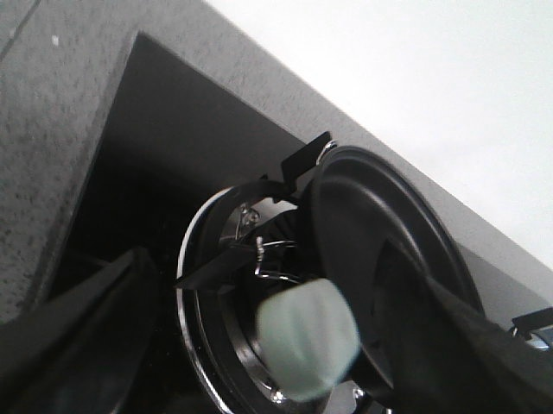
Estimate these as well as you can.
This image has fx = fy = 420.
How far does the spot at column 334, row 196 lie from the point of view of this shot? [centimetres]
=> approx. 26.9 cm
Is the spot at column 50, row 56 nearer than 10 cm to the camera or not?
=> nope
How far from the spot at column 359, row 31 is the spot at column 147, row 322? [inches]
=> approx. 15.5 in
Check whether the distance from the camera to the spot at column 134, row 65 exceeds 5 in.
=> yep
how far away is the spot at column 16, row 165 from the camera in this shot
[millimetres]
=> approx. 212 mm
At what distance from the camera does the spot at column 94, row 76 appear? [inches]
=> approx. 10.8 in
